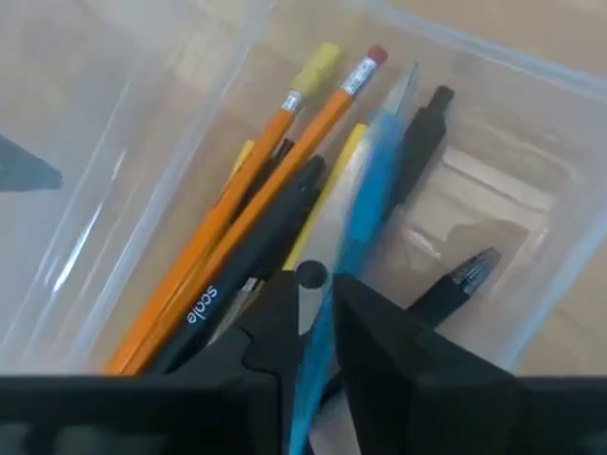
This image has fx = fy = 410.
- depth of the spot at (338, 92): 6 inches
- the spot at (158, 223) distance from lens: 8 inches
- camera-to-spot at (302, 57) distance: 7 inches
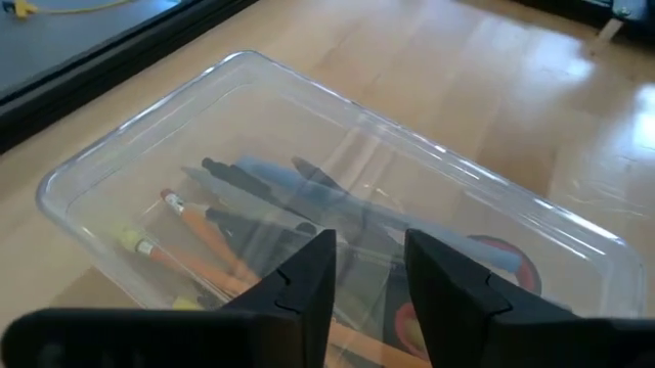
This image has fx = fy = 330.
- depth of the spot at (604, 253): 7 inches
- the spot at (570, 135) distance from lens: 9 inches
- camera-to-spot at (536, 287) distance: 6 inches
